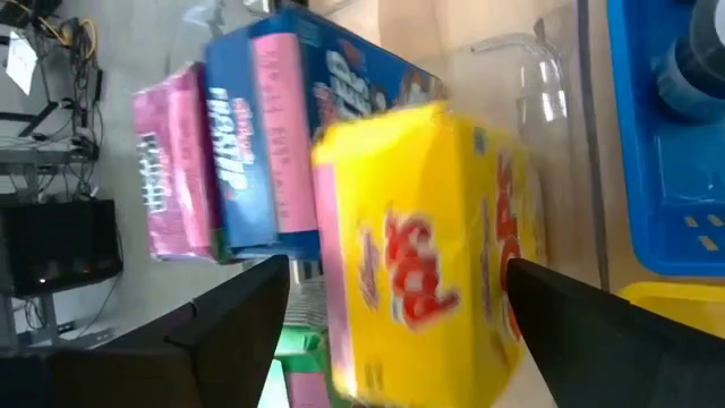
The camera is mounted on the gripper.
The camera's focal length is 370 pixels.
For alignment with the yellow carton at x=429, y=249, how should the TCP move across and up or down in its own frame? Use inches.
Move the gripper 0.1 inches to the right and 0.8 inches up.
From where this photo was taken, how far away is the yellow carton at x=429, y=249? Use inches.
Estimated at 3.0 inches.
